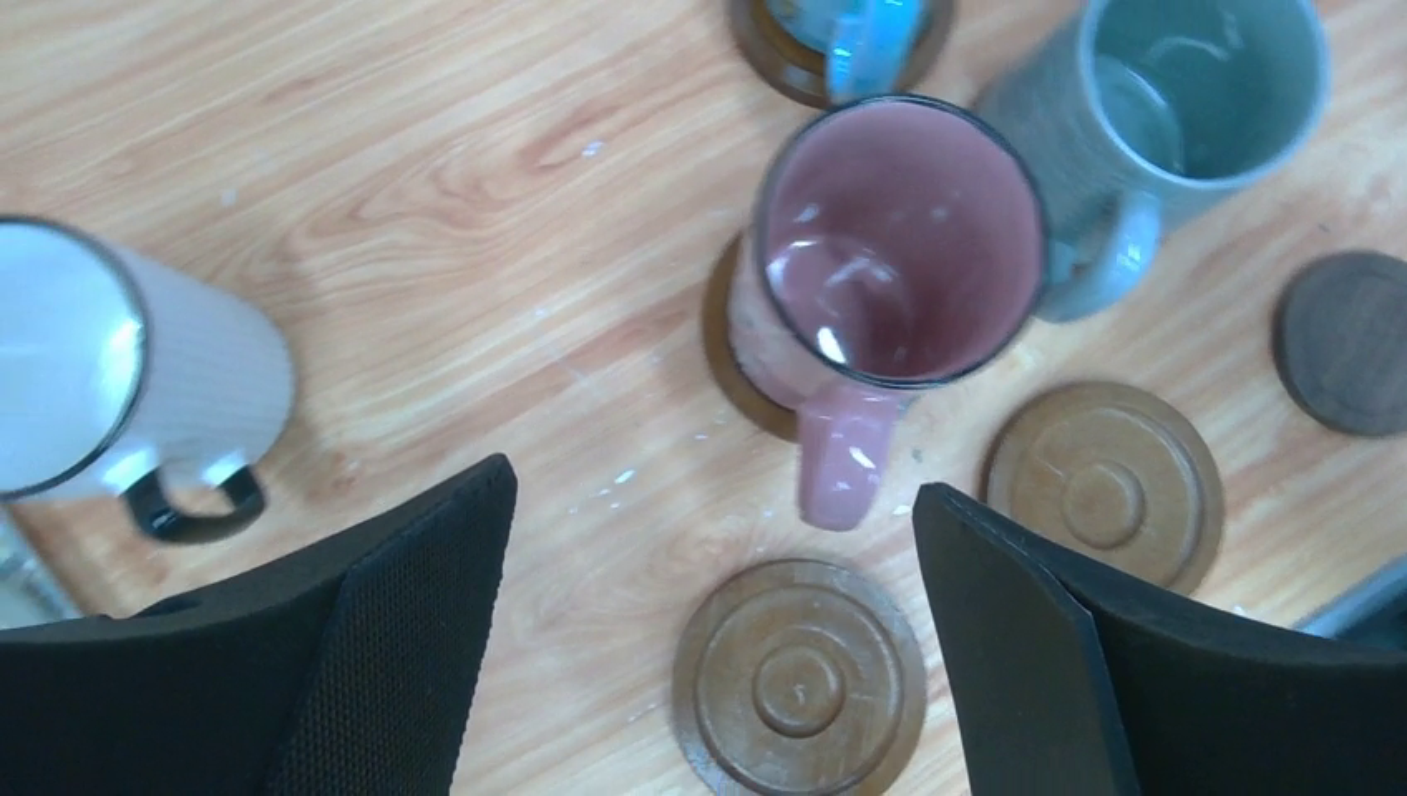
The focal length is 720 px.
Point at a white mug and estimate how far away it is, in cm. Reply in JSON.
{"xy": [143, 360], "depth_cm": 21.7}
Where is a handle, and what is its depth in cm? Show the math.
Location: (847, 415)
Edge pixels: (800, 445), (883, 468)
Span in pixels = √((883 - 800)² + (468 - 445)²) = 86 px
True span ≈ 2.6 cm
Depth = focal length × true span / span in pixels = 720 × 2.6 / 86 = 21.8 cm
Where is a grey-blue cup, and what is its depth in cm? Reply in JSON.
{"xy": [1160, 106], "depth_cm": 31.2}
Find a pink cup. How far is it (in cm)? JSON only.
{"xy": [891, 252], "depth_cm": 30.0}
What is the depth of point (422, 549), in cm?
10.5
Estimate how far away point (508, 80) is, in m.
0.333
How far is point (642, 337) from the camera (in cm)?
32.5
